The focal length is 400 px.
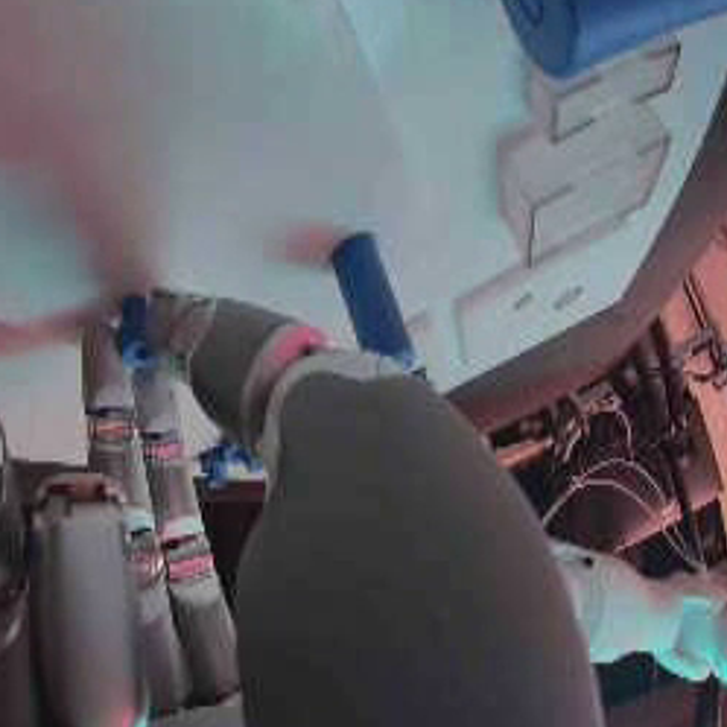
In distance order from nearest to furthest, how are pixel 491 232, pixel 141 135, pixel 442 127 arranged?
pixel 141 135 < pixel 442 127 < pixel 491 232

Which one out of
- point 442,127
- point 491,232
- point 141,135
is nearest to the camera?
point 141,135

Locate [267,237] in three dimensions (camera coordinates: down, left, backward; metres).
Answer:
(-0.033, 0.030, -0.124)

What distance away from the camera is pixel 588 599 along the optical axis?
39.7 centimetres

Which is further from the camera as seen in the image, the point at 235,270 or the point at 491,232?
the point at 491,232

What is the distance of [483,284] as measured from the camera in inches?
8.64

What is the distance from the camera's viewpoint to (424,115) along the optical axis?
4.54 inches

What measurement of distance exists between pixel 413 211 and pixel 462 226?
1.25 inches

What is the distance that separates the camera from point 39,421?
0.134 m

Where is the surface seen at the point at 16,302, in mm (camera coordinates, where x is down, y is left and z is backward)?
(-20, 97, -84)

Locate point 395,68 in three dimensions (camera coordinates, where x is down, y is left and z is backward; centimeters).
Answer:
(-6.3, -1.2, -9.9)

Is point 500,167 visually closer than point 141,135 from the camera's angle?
No

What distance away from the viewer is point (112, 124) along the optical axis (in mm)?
69

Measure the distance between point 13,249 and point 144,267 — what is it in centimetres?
3.9

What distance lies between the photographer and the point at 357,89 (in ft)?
0.323

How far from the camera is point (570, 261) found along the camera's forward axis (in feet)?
0.726

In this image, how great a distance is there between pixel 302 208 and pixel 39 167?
0.249 feet

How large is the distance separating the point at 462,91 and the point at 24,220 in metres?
0.122

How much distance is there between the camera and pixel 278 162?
105 mm

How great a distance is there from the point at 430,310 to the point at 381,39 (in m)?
0.139

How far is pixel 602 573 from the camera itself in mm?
425

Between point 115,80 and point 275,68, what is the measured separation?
0.119 feet

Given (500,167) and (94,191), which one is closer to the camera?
(94,191)
